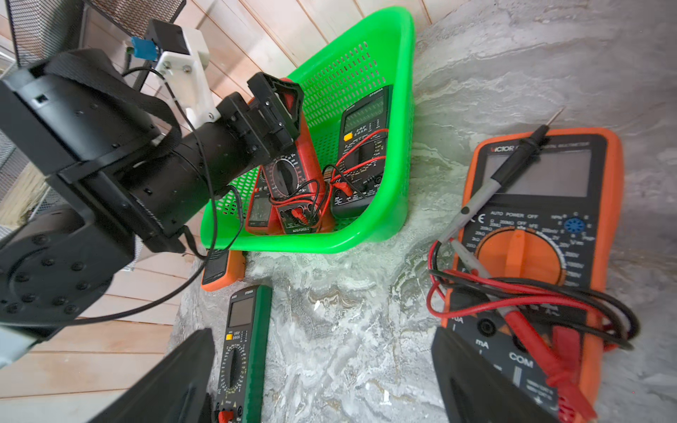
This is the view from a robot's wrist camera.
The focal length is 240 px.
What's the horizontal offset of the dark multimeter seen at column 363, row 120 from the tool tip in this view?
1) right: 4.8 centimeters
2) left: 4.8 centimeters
1
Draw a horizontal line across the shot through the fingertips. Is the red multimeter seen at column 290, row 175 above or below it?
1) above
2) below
1
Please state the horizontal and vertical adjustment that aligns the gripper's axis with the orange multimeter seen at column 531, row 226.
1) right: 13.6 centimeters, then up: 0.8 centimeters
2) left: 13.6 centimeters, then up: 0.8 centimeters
1
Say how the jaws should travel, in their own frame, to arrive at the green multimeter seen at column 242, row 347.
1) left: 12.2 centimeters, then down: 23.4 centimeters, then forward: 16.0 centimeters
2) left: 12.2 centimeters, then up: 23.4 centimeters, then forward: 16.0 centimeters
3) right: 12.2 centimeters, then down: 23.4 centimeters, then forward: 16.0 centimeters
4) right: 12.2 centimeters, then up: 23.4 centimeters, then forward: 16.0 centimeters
1
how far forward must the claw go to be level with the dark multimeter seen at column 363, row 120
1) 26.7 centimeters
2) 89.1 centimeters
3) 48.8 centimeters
1
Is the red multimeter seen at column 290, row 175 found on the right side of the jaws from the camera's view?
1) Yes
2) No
2
